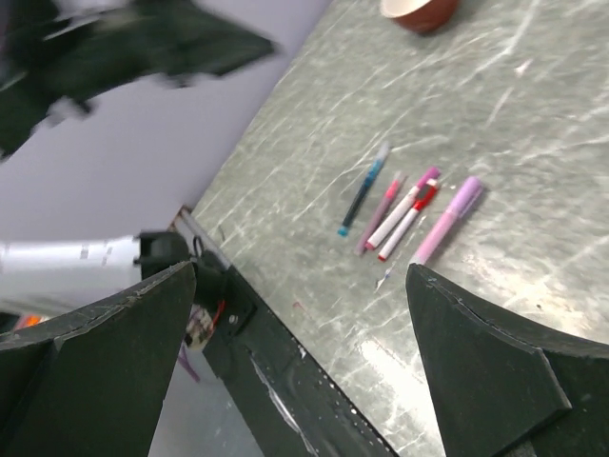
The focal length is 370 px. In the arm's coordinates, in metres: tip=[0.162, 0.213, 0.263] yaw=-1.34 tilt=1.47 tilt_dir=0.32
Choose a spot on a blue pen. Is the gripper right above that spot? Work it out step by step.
Blue pen: at (385, 148)
Spot straight below the gripper: (500, 374)
Gap right in the picture ≈ -0.074 m
Gap up in the picture ≈ 0.303 m
Picture right, in the arm's axes = (cos(yaw), sin(yaw)) = (cos(-1.34), sin(-1.34)) = (0.229, -0.973)
Picture up, in the arm's axes = (-sin(yaw), cos(yaw)) = (0.973, 0.229)
Move = gap right * picture right + gap up * picture up = -0.074 * (0.229, -0.973) + 0.303 * (0.973, 0.229) = (0.278, 0.141) m
Goal = tip + move = (0.162, 0.213) + (0.278, 0.141) = (0.440, 0.354) m
Length of the move = sqrt(0.278^2 + 0.141^2) = 0.312 m
Lined up (within 0.02 m)? 0.312 >= 0.02, so no
